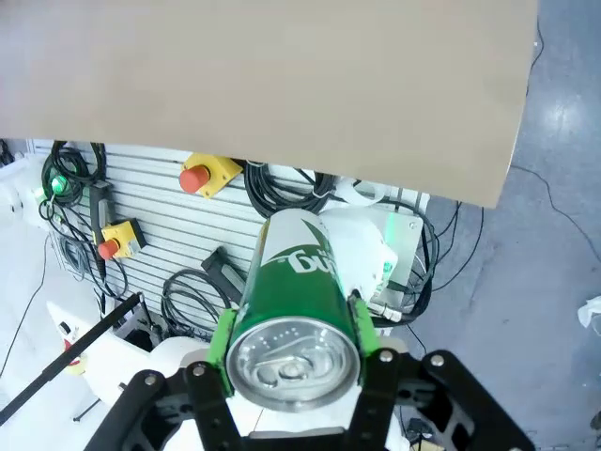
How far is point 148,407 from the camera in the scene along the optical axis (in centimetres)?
9.3

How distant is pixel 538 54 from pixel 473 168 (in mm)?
1018

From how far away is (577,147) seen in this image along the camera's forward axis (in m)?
0.947

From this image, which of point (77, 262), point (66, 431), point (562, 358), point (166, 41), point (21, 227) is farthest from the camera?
point (66, 431)

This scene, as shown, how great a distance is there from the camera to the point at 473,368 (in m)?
1.546

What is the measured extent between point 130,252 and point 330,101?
22.17 inches

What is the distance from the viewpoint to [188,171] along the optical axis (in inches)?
19.10

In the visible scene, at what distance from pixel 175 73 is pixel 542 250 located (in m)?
1.448

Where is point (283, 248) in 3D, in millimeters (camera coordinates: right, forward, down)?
(-9, 181, 9)

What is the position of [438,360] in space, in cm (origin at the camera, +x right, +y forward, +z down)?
(4.9, 10.8, 4.6)

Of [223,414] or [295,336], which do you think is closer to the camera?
[223,414]

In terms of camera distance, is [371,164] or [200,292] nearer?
[371,164]

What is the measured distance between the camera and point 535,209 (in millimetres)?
1110

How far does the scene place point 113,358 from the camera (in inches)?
34.37

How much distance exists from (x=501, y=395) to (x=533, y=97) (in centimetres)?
161.6

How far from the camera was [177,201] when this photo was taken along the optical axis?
643 mm

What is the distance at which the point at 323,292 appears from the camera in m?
0.141

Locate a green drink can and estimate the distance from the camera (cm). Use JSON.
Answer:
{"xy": [299, 272], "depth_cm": 15.4}
